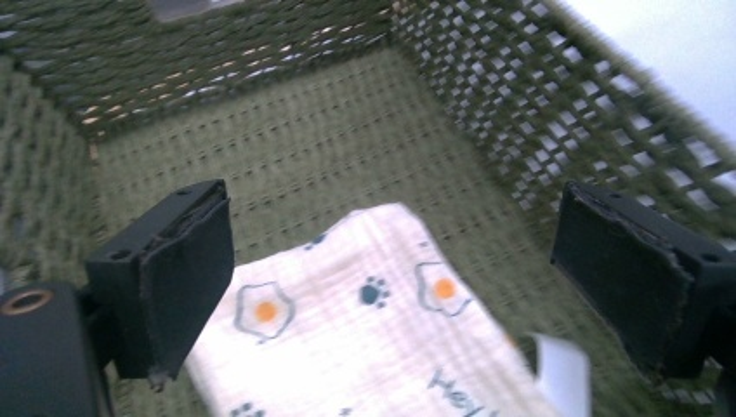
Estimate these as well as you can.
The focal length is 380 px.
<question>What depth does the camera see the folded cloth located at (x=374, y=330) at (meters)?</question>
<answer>It's 0.189 meters away.</answer>
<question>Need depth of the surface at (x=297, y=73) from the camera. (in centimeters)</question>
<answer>Approximately 30.4 centimeters.</answer>
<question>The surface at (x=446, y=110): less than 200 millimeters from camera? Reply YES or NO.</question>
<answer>NO</answer>
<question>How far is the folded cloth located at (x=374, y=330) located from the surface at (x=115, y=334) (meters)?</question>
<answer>About 0.138 meters.</answer>
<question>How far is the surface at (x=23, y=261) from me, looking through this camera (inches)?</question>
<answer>Somewhere near 6.4 inches.</answer>
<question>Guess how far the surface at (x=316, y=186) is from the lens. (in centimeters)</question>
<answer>Roughly 25.4 centimeters.</answer>
